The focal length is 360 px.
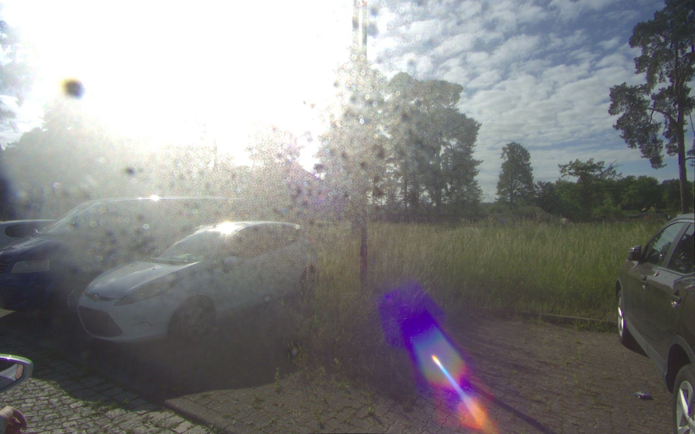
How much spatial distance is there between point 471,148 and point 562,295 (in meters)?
42.9

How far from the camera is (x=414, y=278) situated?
4.70 metres

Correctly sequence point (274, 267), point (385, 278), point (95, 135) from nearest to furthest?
point (385, 278)
point (274, 267)
point (95, 135)

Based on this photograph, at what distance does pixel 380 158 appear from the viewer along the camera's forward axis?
6248 centimetres

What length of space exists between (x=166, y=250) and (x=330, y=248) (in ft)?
19.8

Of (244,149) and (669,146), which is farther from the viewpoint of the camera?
(244,149)

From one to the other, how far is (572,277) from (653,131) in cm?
4107

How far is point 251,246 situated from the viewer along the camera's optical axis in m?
6.10

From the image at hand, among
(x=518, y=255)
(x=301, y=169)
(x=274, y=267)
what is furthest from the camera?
(x=301, y=169)

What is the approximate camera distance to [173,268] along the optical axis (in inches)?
177

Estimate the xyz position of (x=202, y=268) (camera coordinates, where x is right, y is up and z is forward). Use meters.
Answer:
(-1.92, -0.56, 4.69)

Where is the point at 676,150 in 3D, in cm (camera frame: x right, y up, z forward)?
(3263, 699, 3526)

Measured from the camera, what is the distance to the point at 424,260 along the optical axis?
4.97m

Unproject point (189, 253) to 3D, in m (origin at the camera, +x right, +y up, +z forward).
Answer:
(-2.26, -0.42, 5.09)

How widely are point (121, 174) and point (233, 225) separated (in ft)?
125

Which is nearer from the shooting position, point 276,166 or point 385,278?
point 385,278

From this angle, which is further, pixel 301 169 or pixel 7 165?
pixel 301 169

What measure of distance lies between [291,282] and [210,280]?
5.54ft

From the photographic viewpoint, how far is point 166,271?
14.9ft

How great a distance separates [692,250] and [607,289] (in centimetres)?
328

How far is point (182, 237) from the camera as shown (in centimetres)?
587

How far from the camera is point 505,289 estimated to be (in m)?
6.30

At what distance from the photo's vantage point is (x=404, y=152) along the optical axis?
56.7 m
